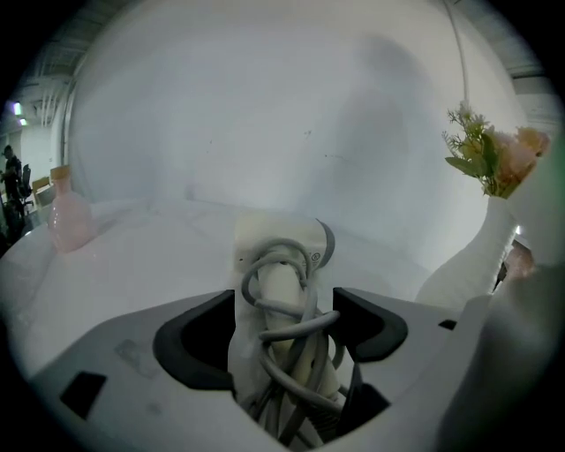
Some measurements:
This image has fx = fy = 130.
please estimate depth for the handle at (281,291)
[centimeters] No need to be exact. 8 cm
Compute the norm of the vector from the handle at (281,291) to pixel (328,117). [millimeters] 345 mm
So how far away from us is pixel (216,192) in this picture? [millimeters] 336 mm
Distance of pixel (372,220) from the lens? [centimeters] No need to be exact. 33 cm
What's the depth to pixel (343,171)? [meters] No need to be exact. 0.29 m
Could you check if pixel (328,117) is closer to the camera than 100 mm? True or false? false
